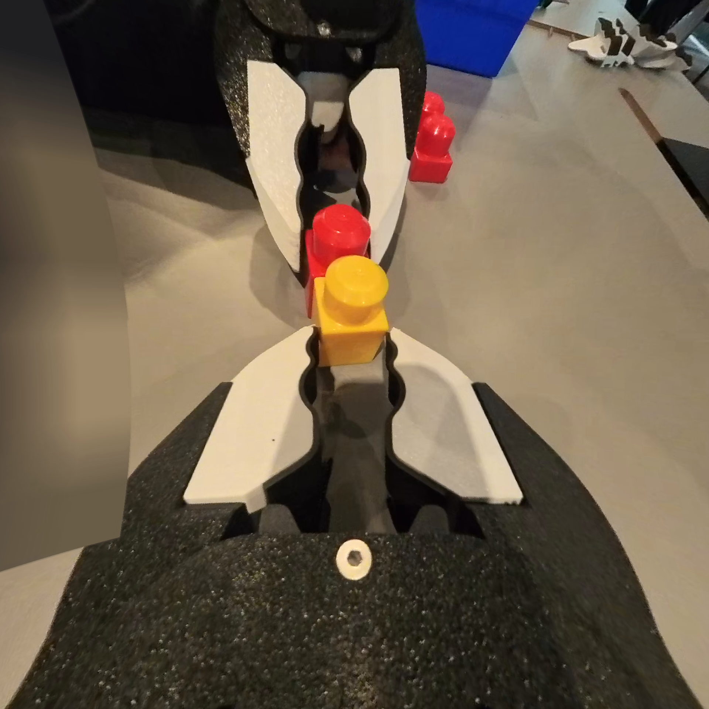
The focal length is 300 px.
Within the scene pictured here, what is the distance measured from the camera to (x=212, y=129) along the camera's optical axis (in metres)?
0.24

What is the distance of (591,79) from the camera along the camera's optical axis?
0.42 m

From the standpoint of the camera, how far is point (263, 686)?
3.7 centimetres

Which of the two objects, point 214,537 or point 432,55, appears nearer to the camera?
point 214,537

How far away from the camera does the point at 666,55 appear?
0.47 metres

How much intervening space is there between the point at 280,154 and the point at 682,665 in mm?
294

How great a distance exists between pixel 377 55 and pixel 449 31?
0.977 feet

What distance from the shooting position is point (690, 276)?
25.9cm

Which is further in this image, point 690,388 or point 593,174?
point 593,174

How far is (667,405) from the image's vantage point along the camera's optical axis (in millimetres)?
193

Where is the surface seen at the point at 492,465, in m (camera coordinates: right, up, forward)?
(0.031, -0.025, 0.068)

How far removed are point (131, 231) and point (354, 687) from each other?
231 mm

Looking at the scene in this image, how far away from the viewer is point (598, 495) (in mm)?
159

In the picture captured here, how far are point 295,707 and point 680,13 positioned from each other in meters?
3.96

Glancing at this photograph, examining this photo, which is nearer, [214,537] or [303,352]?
[214,537]

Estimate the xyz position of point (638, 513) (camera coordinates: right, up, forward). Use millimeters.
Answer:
(151, -85, 159)

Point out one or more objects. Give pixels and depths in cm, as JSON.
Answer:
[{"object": "blue bin", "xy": [472, 34], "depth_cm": 33.0}, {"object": "red two-stud block", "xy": [431, 153], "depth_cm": 23.6}, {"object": "yellow block", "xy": [353, 307], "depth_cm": 12.0}]

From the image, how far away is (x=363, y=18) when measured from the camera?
0.14m
